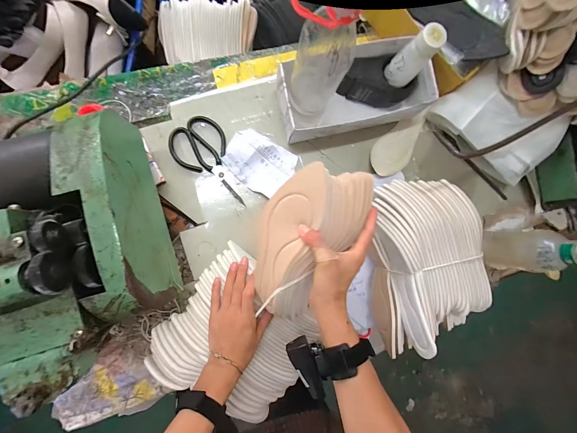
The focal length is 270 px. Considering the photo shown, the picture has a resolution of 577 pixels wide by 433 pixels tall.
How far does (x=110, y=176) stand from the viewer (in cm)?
30.6

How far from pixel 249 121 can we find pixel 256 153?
2.70 inches

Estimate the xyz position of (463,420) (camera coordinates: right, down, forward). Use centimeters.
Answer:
(81.6, 95.2, 127.5)

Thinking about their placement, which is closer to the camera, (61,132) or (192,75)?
(61,132)

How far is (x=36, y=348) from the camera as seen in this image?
28.4cm

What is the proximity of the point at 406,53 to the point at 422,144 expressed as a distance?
0.211m

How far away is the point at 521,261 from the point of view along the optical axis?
18.99 inches

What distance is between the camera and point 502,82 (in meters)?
0.530

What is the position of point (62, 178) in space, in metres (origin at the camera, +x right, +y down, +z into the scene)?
(-0.242, -0.041, 0.292)

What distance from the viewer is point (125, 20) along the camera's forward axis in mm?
599

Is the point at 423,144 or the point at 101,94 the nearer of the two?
the point at 101,94

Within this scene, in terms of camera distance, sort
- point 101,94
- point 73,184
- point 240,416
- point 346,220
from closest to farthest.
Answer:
point 73,184, point 346,220, point 240,416, point 101,94

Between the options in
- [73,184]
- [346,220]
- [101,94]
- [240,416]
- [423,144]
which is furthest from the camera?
[423,144]

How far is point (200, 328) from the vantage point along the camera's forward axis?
0.445m

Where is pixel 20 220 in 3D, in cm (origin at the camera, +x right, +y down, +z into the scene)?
(-27.0, 0.4, 27.5)

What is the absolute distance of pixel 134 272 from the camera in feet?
0.982

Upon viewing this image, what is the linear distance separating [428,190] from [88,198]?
50.2 centimetres

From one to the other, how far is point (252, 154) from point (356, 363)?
39.6 centimetres

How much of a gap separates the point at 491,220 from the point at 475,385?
1126 mm

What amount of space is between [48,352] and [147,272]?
0.117m

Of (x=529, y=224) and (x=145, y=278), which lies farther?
(x=529, y=224)

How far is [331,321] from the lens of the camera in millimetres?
329

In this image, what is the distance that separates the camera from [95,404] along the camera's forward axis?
0.487 meters
